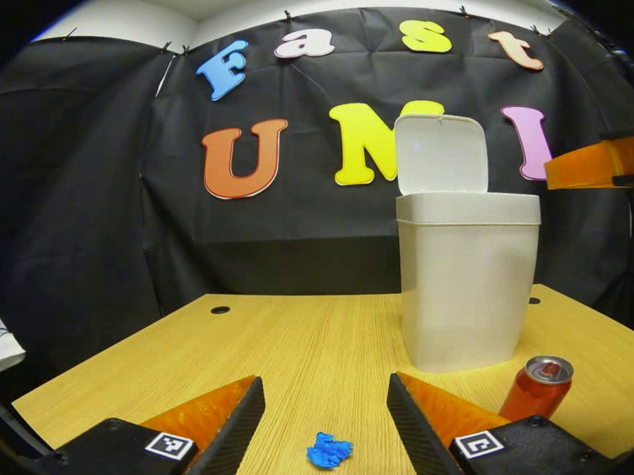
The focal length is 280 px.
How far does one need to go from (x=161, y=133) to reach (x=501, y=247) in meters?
1.04

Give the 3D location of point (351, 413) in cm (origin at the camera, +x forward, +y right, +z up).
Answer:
(24.7, 3.9, -23.1)

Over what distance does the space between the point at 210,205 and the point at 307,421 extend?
725 mm

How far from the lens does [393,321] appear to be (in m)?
0.51

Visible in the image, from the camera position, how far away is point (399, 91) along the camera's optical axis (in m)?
0.70

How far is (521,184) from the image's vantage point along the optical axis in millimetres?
597

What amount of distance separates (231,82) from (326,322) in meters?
0.95

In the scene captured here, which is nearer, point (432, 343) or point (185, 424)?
point (185, 424)

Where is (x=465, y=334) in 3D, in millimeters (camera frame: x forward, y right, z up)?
(298, 200, -143)

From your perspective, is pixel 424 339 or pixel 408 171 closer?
pixel 424 339

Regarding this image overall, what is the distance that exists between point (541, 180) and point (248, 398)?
0.85m

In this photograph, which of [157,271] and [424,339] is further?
[157,271]

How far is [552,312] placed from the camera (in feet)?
1.36

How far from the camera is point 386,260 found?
68.9 centimetres

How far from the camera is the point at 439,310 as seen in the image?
11.98 inches

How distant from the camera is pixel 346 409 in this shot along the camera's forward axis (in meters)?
0.26

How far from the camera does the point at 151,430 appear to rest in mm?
59

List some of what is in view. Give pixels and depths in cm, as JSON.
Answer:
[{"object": "square desktop garbage bin", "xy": [468, 284], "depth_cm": 29.1}, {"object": "pale wooden bench", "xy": [299, 347], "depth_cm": 42.7}]
